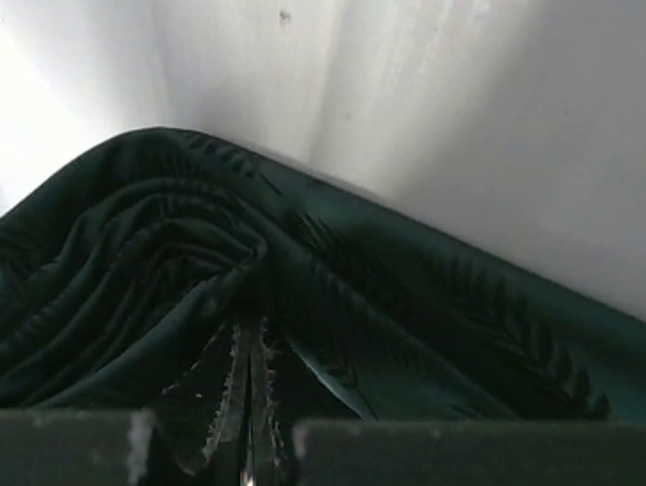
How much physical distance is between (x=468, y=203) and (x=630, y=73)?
3.4 cm

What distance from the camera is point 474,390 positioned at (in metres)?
0.11

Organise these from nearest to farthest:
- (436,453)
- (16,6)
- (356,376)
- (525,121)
1. (436,453)
2. (525,121)
3. (356,376)
4. (16,6)

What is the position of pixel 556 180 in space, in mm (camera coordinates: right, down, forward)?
(30, -8, 94)

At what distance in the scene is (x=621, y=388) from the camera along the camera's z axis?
0.09 metres

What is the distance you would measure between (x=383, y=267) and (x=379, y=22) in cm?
4.0

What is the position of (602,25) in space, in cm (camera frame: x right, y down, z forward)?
(3.1, -2.4, 7.8)

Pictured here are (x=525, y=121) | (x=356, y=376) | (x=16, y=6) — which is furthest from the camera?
(x=16, y=6)

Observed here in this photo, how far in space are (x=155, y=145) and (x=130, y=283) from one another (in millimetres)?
31

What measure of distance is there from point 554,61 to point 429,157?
27mm

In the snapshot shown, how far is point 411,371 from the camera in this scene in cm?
12.0

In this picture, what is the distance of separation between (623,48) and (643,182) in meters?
0.02

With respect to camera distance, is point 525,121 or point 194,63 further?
point 194,63

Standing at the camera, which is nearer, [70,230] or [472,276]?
[472,276]

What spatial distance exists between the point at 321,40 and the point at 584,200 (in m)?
0.05

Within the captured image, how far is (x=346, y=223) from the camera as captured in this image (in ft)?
0.39

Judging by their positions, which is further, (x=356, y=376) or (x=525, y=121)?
(x=356, y=376)

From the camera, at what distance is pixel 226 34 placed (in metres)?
0.13

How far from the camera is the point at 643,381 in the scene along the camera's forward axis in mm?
91

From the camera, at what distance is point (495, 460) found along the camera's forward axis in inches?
1.34

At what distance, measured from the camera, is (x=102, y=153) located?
0.507 feet

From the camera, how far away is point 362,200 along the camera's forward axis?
11.9cm

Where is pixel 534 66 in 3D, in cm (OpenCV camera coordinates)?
(2.6, -2.2, 8.7)
